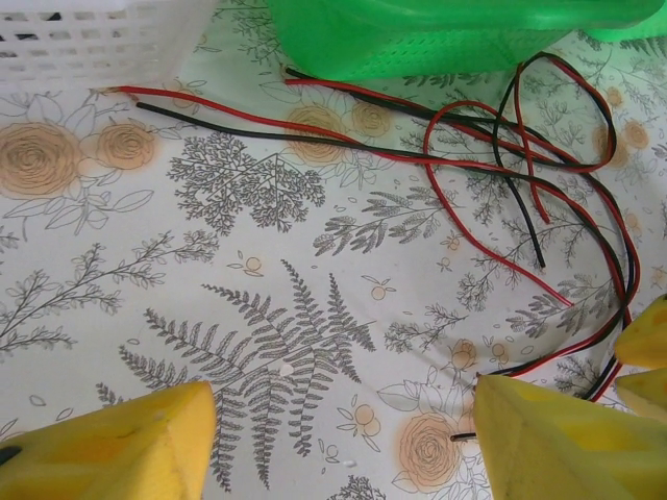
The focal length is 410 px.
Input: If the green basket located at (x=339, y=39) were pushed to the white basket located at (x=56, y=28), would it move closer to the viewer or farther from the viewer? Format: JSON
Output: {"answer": "closer"}
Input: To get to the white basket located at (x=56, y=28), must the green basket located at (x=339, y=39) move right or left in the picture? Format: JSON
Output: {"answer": "left"}
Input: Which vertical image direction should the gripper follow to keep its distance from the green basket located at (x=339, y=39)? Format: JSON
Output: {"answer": "down"}
